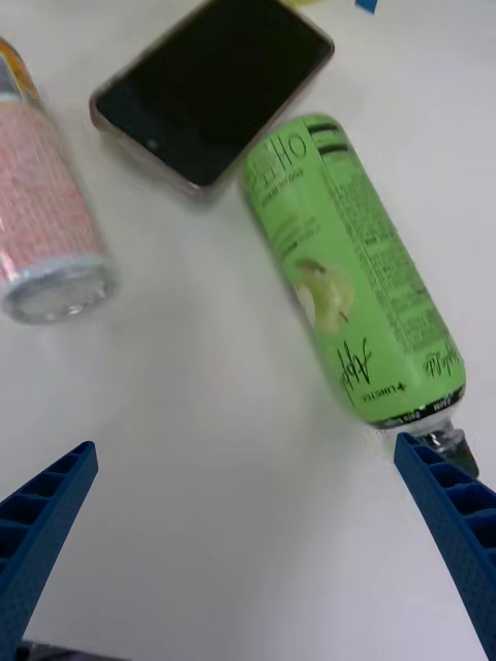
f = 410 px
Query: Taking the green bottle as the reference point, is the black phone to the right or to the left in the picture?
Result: left
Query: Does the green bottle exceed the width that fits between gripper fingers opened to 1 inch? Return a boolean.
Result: true
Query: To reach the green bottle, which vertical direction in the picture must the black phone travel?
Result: down
